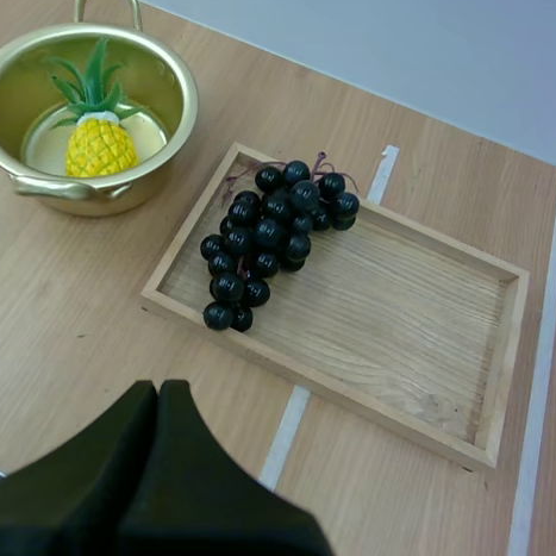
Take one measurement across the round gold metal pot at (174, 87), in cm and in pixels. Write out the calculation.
Actual size ≈ 16.0 cm
Edge pixels: (28, 33), (154, 193)
Apparent size = sqrt((154 - 28)^2 + (193 - 33)^2) = 204 px
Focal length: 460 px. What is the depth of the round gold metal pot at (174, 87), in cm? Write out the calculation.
Distance from the camera = focal length * actual size / apparent size = 460 * 16.0 / 204 = 36.1 cm
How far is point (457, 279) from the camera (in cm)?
37.1
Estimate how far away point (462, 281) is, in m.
0.370
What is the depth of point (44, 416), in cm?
31.2
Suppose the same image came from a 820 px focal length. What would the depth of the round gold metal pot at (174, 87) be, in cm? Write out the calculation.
Distance from the camera = focal length * actual size / apparent size = 820 * 16.0 / 204 = 64.3 cm
